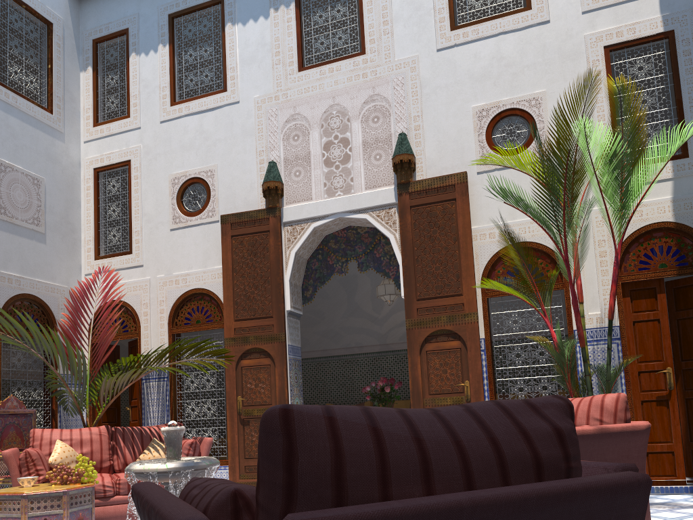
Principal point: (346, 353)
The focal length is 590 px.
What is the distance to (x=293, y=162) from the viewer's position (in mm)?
5318

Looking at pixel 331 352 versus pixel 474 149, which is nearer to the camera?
pixel 474 149

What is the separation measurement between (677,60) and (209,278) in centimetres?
413

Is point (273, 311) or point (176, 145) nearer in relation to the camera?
point (273, 311)

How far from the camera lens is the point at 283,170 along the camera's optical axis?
211 inches

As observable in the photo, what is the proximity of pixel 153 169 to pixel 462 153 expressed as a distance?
9.97 ft

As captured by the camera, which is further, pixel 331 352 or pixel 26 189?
pixel 331 352

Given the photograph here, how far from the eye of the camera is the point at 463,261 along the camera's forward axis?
4656mm

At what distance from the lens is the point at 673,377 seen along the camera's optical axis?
13.7 feet

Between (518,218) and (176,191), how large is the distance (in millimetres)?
3227

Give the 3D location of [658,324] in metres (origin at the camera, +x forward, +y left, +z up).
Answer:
(4.24, -2.23, 0.21)

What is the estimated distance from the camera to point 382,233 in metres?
5.26

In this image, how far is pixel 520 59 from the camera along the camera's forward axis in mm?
4696

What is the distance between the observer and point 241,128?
5.54 metres

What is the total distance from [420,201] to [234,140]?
1966 mm

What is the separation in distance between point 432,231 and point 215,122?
2.46m

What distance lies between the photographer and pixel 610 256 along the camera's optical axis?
435 cm

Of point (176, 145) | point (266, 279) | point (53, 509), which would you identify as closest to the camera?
point (53, 509)

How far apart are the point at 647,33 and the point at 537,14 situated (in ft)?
2.74

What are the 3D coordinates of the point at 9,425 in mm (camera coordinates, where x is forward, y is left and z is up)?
(5020, 2851, -608)

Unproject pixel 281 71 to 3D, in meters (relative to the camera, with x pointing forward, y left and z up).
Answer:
(5.43, 0.59, 2.59)

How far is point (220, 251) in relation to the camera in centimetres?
551

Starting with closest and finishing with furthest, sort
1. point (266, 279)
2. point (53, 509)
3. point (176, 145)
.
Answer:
point (53, 509), point (266, 279), point (176, 145)
